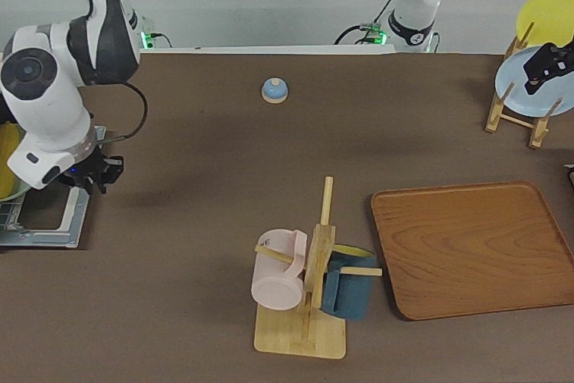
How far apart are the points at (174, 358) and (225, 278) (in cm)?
16.4
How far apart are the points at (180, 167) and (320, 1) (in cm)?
111.9
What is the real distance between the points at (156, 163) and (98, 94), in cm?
26.1
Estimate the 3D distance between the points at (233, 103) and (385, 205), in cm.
43.3
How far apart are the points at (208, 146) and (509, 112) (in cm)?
71.9
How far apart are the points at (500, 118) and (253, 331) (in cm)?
75.0
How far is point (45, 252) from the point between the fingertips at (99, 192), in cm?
16.6
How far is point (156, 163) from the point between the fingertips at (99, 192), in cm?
17.6
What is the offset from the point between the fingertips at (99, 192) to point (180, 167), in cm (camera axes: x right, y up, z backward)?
12.9, 4.0, -14.8
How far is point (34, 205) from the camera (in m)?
0.96
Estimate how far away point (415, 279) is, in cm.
88.5
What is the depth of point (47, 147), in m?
0.66
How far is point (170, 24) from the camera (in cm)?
193.8
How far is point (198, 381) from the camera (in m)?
0.78
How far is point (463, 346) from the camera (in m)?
0.82
